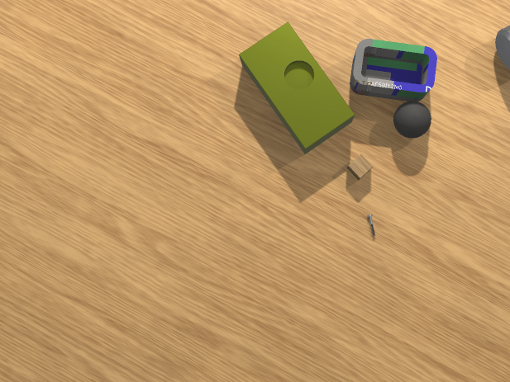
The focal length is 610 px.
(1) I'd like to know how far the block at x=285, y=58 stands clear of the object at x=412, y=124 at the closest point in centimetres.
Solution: 5 cm
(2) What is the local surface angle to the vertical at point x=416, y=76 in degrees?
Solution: 89 deg
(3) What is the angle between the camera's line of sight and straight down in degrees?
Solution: 6 deg
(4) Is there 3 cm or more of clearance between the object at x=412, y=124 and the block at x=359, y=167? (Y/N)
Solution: Y
